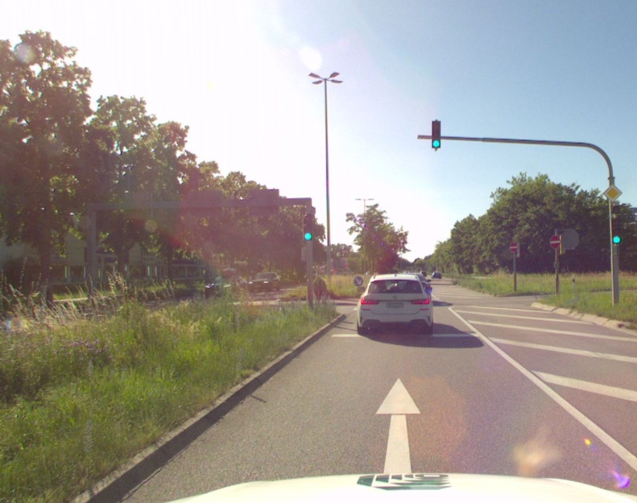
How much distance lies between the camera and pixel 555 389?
21.8 feet

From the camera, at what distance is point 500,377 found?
768 centimetres

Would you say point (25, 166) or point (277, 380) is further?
point (25, 166)

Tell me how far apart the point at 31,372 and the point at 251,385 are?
242cm

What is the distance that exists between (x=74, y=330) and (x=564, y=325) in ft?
38.9

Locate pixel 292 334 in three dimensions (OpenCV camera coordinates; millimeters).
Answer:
(-460, 1715, 11792)

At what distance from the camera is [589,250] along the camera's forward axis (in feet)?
214

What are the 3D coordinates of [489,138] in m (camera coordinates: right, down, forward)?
(5.33, -3.43, 16.66)

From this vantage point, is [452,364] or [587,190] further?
[587,190]

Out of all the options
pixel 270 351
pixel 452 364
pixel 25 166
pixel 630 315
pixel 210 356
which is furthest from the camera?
pixel 25 166

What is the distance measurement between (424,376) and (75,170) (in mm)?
34097

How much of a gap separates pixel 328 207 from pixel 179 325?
88.8 feet

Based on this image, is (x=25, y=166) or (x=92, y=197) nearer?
(x=25, y=166)

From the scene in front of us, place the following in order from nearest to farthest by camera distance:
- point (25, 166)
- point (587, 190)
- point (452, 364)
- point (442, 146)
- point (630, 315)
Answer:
point (452, 364), point (630, 315), point (442, 146), point (25, 166), point (587, 190)

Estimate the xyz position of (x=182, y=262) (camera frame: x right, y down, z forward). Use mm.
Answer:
(-18758, 1600, 83401)

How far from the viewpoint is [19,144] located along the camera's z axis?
32285 millimetres

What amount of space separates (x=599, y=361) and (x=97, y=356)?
749cm

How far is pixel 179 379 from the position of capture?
22.4 feet

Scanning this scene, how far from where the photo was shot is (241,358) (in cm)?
848

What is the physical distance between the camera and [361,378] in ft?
25.8

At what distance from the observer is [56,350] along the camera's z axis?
686 centimetres

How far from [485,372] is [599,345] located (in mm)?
4062

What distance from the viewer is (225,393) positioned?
6611 mm
